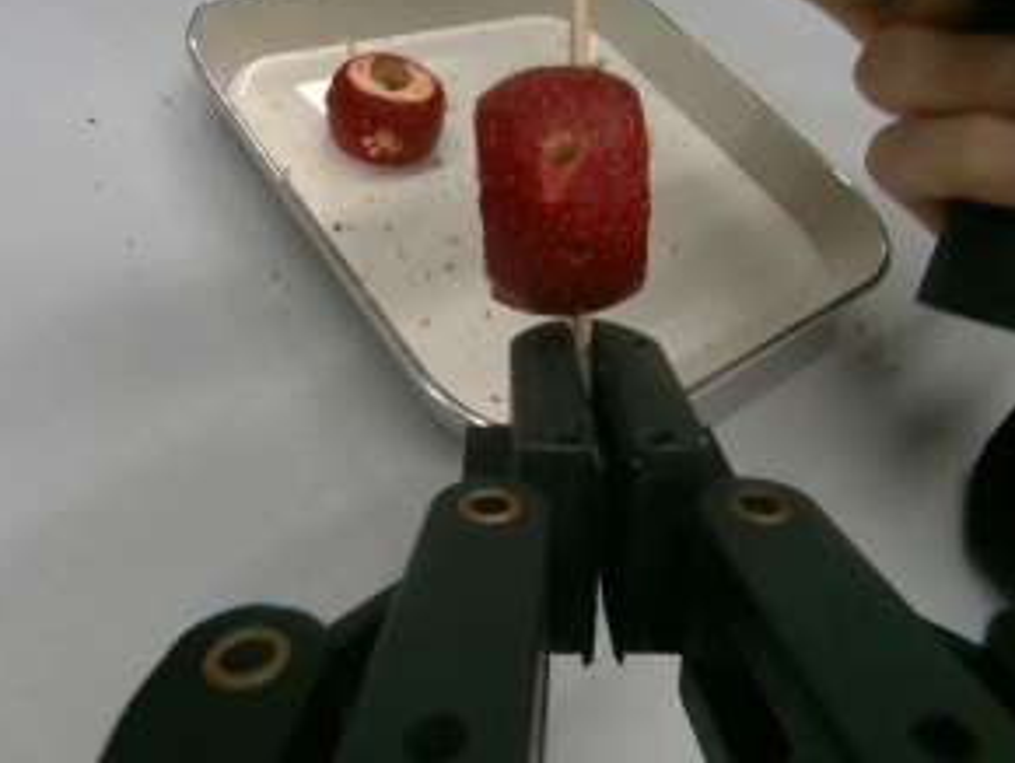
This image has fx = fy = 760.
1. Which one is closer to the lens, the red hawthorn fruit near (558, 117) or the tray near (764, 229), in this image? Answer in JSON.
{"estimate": "red hawthorn fruit"}
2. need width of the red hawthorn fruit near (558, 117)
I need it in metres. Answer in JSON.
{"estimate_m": 0.019}
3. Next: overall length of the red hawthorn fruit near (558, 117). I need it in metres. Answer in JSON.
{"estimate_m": 0.028}
